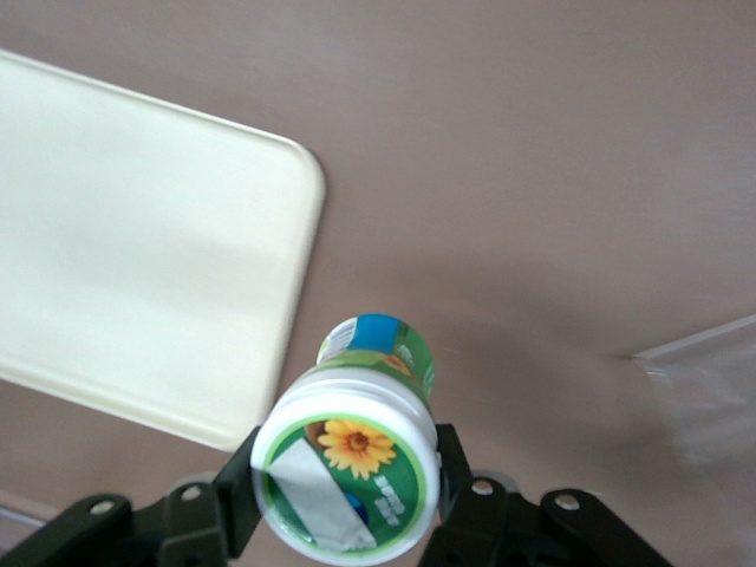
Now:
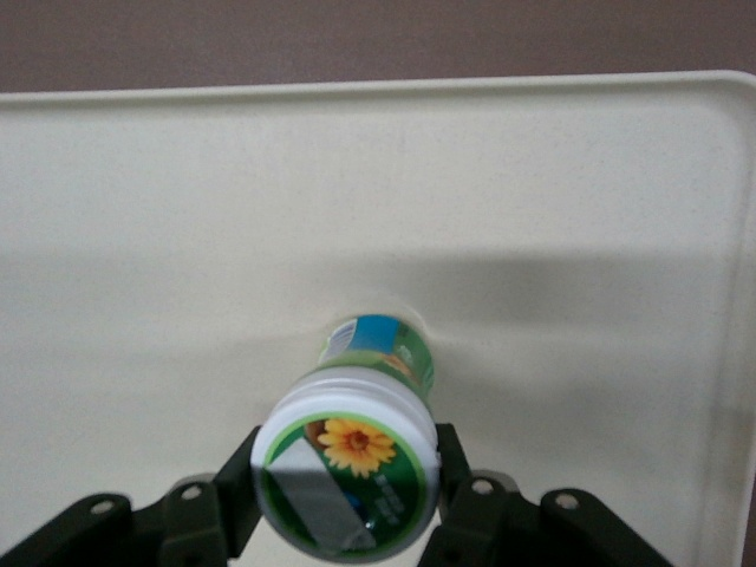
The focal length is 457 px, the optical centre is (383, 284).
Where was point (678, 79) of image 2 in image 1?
[272, 134]
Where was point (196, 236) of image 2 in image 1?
[23, 138]
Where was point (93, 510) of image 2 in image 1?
on the gripper
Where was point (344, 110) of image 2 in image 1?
[113, 95]
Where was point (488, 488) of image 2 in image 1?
on the gripper
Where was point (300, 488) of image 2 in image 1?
moved
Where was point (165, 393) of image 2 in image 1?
out of view
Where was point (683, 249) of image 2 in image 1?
[272, 224]
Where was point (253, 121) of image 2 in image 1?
[64, 84]
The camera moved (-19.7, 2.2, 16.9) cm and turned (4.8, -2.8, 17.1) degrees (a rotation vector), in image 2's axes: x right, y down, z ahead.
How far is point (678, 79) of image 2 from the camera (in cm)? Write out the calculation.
Match in image 1: (272, 134)
Lens distortion: small
With the camera's turn undone = (272, 134) rotated by (-4.8, 2.8, -17.1) degrees = (265, 211)
Shift in x = 265 - 678 = -413 px
Pixels from centre = 265 - 383 = -118 px
Depth = (focal length * move right - pixels from centre * move ahead) / shift = (457 * (-19.7) - (-118) * 16.9) / (-413) = (-9002.9 - (-1994.2)) / (-413) = -7008.7 / (-413) = 17.0 cm
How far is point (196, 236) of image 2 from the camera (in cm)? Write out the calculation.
Match in image 1: (23, 138)
Lens distortion: small
With the camera's turn undone = (23, 138) rotated by (-4.8, 2.8, -17.1) degrees = (42, 286)
Shift in x = 42 - 196 = -154 px
Pixels from centre = 42 - 383 = -341 px
Depth = (focal length * move right - pixels from centre * move ahead) / shift = (457 * (-19.7) - (-341) * 16.9) / (-154) = (-9002.9 - (-5762.9)) / (-154) = -3240 / (-154) = 21.0 cm
